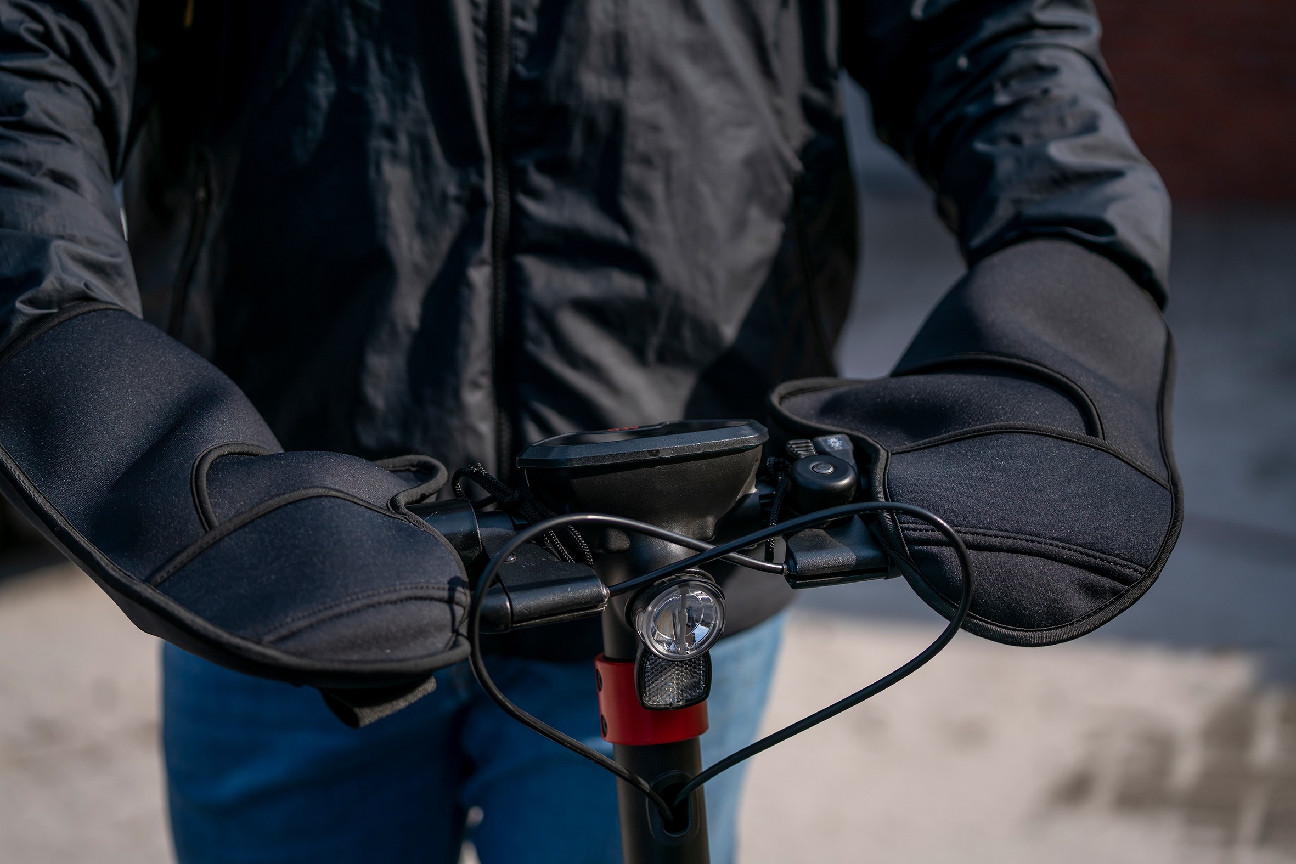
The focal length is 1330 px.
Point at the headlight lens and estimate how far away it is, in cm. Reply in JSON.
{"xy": [682, 619], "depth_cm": 63.0}
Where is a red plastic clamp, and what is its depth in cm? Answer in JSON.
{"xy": [635, 714], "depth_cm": 66.6}
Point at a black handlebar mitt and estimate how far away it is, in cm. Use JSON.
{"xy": [1020, 442], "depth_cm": 66.6}
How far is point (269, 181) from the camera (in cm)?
84.3
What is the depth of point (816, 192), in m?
0.910
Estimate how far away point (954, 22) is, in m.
0.871
